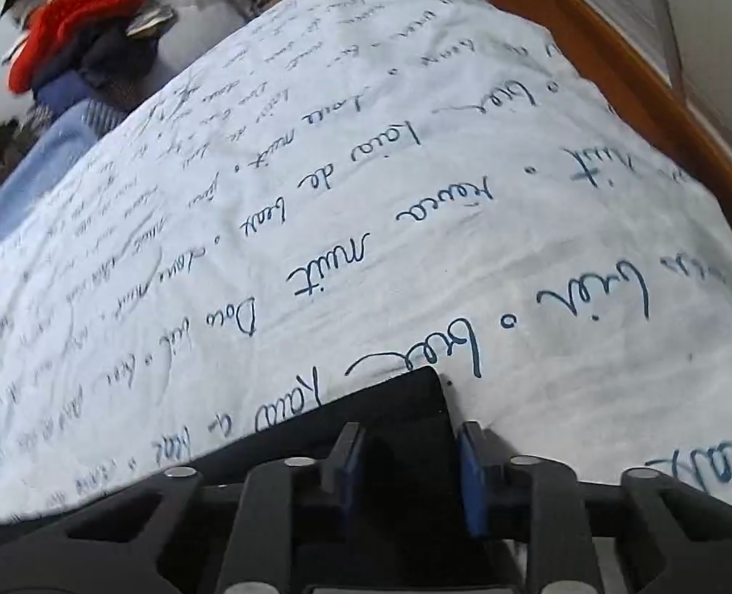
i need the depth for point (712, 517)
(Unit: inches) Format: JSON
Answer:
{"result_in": 2.7}
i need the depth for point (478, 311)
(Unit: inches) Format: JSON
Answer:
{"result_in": 6.4}
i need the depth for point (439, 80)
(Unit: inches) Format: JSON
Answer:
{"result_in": 10.3}
